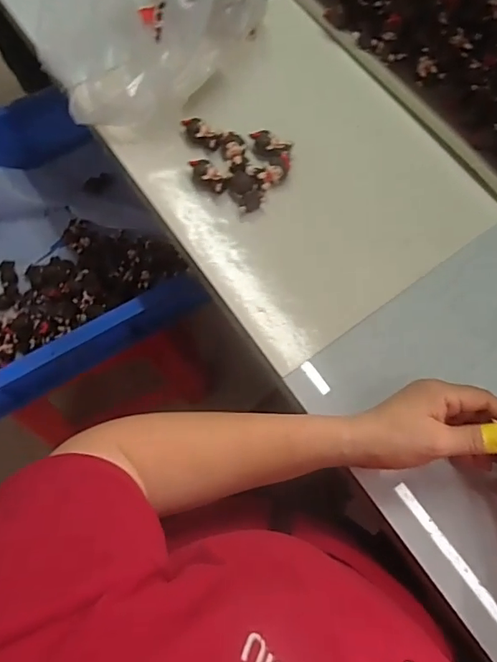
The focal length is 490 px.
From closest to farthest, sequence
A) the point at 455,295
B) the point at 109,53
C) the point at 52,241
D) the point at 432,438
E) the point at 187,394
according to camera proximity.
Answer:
the point at 432,438, the point at 455,295, the point at 109,53, the point at 52,241, the point at 187,394

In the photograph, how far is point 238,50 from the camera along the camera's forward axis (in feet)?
1.81

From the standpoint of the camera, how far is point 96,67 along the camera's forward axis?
1.761 ft

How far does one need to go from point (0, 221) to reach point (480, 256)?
720mm

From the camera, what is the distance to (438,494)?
42.2cm

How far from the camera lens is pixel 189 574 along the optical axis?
0.736ft

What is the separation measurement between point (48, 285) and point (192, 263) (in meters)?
0.36

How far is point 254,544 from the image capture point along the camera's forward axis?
278 millimetres

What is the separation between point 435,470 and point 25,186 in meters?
0.71

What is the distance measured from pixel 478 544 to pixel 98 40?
62.3 cm

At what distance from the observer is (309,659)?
229 millimetres

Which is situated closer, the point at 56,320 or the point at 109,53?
the point at 109,53

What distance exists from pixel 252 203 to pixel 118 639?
0.39 meters

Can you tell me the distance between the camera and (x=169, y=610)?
0.650ft

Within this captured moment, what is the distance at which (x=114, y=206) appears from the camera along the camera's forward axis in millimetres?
820

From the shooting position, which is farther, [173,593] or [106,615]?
[173,593]

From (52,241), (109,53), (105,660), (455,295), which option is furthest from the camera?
(52,241)

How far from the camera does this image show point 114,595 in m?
0.19

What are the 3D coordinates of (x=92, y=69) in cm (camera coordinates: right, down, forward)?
(-17.9, -30.0, 53.7)

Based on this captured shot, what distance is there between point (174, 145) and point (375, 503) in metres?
0.40

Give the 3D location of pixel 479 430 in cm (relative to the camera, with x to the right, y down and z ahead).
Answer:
(17.0, 7.2, 37.1)

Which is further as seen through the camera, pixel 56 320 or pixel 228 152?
pixel 56 320

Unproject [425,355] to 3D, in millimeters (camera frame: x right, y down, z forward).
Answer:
(169, 21, 474)
